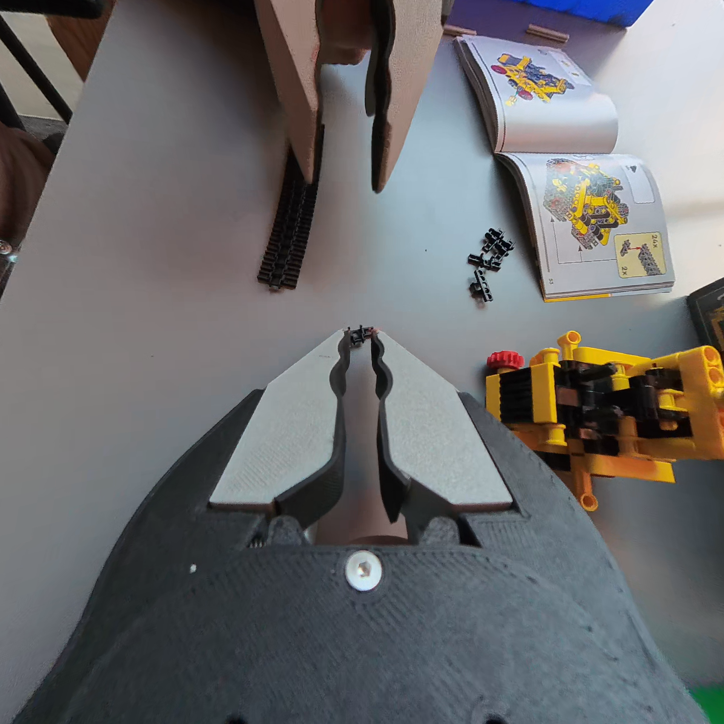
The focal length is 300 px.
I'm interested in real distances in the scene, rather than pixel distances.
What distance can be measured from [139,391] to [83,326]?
0.142ft

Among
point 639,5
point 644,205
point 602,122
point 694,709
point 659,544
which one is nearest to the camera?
point 694,709

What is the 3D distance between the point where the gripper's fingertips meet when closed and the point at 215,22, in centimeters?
25.7

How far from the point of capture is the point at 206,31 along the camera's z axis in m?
0.212

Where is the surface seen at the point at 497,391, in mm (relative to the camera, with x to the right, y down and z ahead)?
(64, 14, 142)

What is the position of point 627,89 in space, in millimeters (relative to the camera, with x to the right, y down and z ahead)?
(235, -242, 269)

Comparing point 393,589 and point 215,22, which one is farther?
point 215,22

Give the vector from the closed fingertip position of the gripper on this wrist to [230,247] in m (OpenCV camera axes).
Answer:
(-0.073, -0.050, 0.016)

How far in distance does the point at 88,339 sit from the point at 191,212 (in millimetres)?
85

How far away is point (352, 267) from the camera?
17.6 cm

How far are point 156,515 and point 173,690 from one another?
0.031 metres

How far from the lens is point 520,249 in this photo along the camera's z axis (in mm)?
199

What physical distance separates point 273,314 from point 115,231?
94 millimetres

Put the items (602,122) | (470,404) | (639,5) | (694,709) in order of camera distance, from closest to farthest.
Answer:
1. (694,709)
2. (470,404)
3. (602,122)
4. (639,5)

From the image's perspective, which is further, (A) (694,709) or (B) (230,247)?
(B) (230,247)

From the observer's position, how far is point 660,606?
0.147 m

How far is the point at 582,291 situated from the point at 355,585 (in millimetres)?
219

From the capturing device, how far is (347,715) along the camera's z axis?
3.7cm

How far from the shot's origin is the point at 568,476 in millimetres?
159

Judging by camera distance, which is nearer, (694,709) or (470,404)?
(694,709)

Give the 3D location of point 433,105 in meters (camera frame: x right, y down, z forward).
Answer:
(0.053, -0.190, 0.226)

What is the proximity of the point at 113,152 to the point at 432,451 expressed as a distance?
23.5cm

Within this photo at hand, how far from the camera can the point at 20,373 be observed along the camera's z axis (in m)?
0.135

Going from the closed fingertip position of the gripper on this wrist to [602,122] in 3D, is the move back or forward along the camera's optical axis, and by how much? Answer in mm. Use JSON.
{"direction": "forward", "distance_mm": 74}

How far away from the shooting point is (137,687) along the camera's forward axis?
38 millimetres

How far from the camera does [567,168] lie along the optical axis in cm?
20.3

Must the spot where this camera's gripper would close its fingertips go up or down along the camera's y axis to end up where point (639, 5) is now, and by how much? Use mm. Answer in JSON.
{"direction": "up", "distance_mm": 314}
